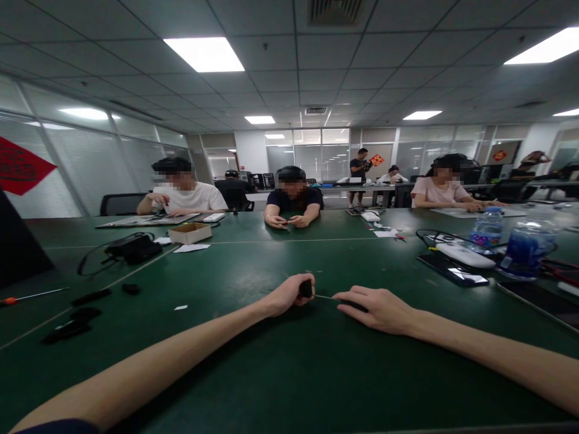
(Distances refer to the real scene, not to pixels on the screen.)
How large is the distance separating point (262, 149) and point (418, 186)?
4.945 meters

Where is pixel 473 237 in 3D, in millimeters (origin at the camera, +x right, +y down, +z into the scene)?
(593, 91, 547)

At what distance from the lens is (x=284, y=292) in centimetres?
33.3

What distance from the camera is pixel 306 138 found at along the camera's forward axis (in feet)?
20.409

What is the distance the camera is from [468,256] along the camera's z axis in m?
0.479

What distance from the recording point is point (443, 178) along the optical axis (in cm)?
121.7

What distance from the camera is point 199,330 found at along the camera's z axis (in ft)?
0.926

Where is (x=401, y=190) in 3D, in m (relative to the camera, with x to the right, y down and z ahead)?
(1.816, -0.567, 2.859)

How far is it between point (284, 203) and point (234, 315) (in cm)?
106.3

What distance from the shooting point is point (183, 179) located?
1321 millimetres

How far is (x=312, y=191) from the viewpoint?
4.547ft

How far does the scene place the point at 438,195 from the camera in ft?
4.537

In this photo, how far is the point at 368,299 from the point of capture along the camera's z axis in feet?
0.995

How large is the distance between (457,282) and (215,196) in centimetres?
158.4

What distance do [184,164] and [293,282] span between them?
1330 mm

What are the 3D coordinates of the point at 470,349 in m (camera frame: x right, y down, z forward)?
(0.243, 0.237, 0.226)
